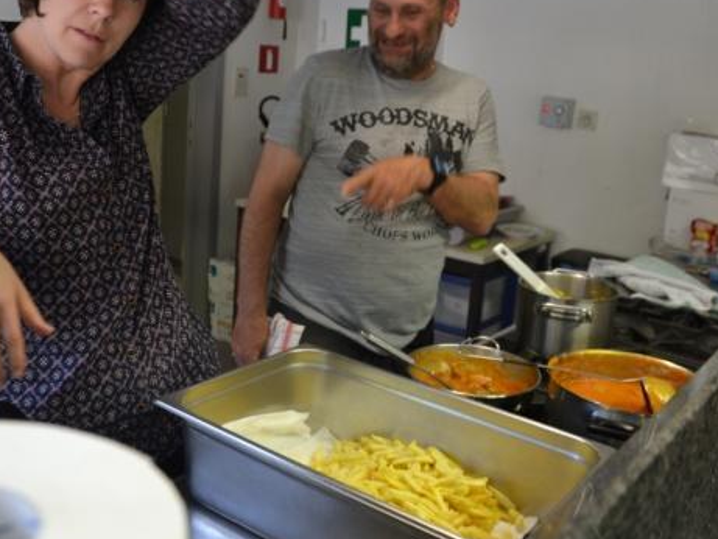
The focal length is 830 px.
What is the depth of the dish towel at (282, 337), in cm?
181.0
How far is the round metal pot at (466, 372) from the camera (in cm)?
144.6
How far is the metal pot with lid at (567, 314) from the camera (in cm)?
157.5
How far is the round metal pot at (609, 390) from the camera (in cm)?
130.6
